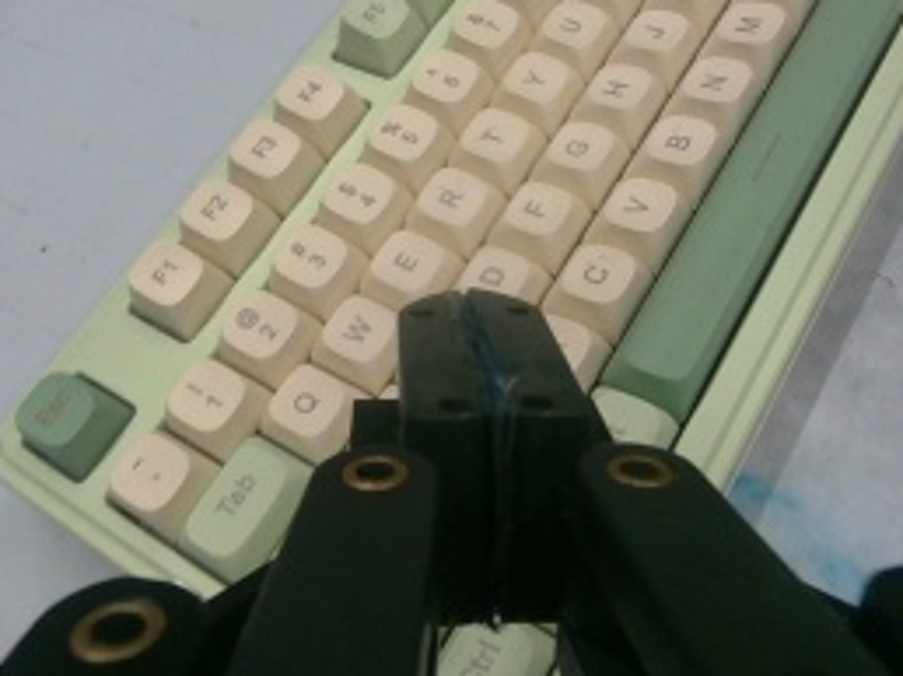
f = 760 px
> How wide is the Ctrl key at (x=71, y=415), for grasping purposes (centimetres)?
2.0 cm
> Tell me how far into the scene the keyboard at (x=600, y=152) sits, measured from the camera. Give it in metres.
0.166 m
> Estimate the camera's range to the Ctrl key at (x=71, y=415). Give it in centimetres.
15.8 cm
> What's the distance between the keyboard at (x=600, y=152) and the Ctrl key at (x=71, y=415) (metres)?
0.126 m
